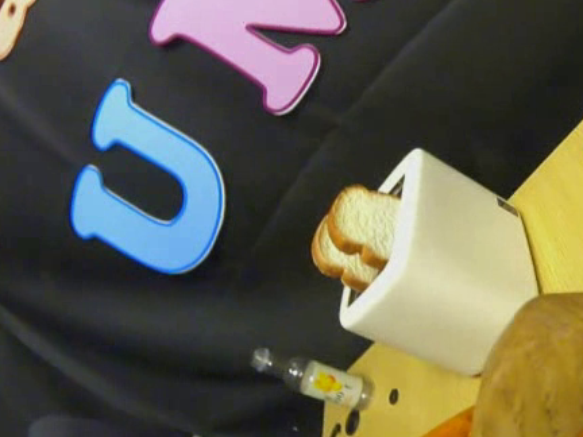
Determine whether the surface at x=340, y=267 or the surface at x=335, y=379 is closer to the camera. surface at x=340, y=267
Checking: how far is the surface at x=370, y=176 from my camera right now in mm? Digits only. 640
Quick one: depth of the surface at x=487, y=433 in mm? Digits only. 78
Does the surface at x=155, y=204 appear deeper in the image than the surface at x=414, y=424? Yep
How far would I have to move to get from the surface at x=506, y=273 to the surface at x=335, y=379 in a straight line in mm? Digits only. 359
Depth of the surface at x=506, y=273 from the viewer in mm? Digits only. 345
